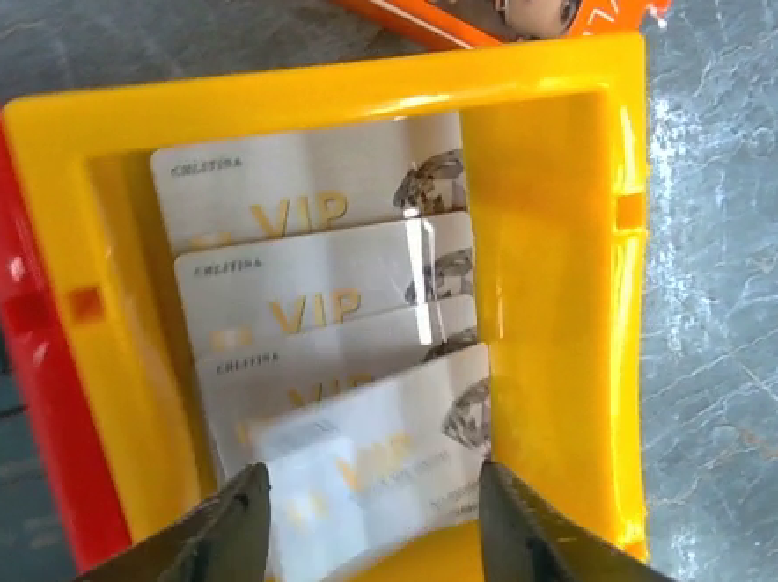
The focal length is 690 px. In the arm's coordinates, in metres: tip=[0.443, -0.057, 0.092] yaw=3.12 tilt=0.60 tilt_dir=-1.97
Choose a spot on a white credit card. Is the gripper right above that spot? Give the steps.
White credit card: pixel (271, 289)
Going straight down, the gripper lands at: (333, 409)
Gap right in the picture ≈ -0.015 m
Gap up in the picture ≈ 0.032 m
Picture right, in the arm's axes = (cos(yaw), sin(yaw)) = (cos(3.12), sin(3.12)) = (-1.000, 0.022)
Picture up, in the arm's axes = (-sin(yaw), cos(yaw)) = (-0.022, -1.000)
Move = gap right * picture right + gap up * picture up = -0.015 * (-1.000, 0.022) + 0.032 * (-0.022, -1.000) = (0.014, -0.032) m
Target = tip + move = (0.443, -0.057) + (0.014, -0.032) = (0.457, -0.089) m
Length of the move = sqrt(0.014^2 + (-0.032)^2) = 0.035 m
Lined up (within 0.02 m)? 0.035 >= 0.02, so no
